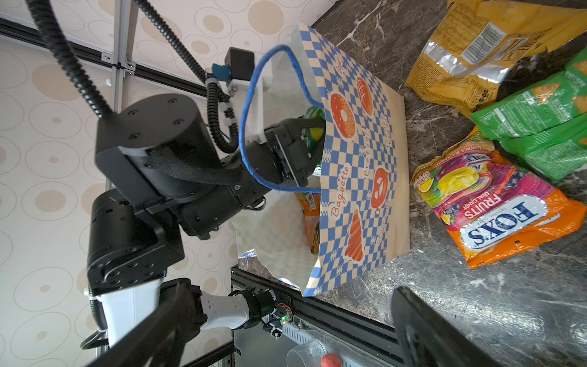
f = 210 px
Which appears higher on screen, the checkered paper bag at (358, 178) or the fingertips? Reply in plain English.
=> In the picture, the checkered paper bag at (358, 178) appears higher than the fingertips.
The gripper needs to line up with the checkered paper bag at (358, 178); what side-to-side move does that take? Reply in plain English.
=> The horizontal offset in the image from the tool tip to the checkered paper bag at (358, 178) is 7.5 centimetres to the right.
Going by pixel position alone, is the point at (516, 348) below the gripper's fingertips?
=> Yes.
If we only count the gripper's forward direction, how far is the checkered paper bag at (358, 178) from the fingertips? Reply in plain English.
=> The fingertips would draw even with the checkered paper bag at (358, 178) after a forward move of 14.5 centimetres.
